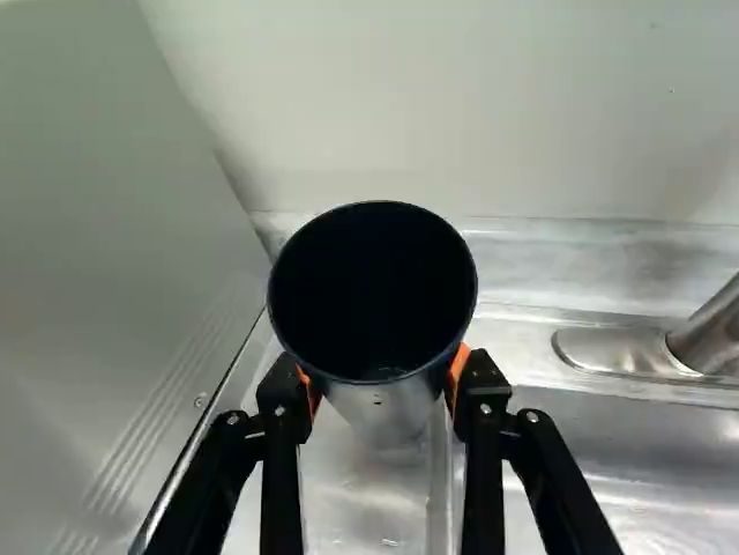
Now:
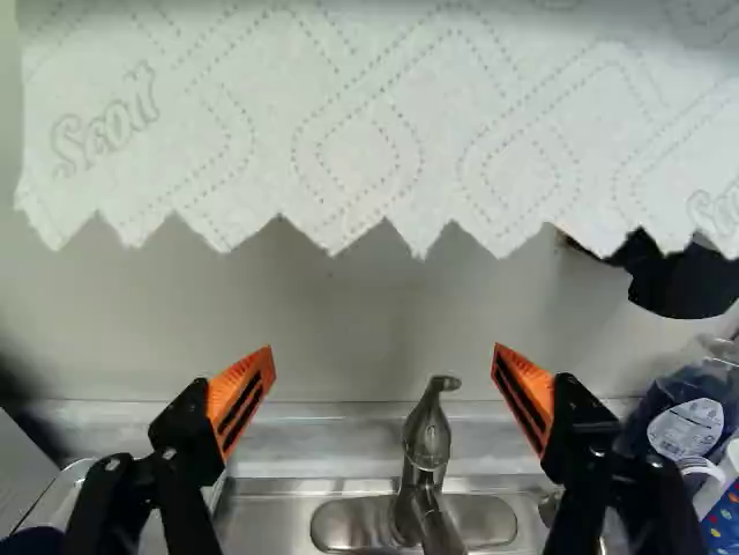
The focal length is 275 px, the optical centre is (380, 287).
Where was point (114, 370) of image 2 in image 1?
[329, 169]
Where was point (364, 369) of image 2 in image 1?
[659, 163]
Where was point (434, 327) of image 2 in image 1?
out of view
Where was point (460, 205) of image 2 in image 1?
out of view
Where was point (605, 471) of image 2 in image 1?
on the gripper
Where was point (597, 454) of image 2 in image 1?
on the gripper
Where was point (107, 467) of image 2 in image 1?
on the gripper
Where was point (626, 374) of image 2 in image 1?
out of view
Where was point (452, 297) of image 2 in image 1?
out of view
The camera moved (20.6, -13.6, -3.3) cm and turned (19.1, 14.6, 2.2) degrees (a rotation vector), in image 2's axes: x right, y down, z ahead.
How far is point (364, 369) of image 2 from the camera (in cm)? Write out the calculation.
In image 1: (659, 163)
Lens distortion: too large to triangulate
Depth ~ 36.6 cm
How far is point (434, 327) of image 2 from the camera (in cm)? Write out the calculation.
In image 1: out of view, so can't triangulate
Depth ~ 33.5 cm
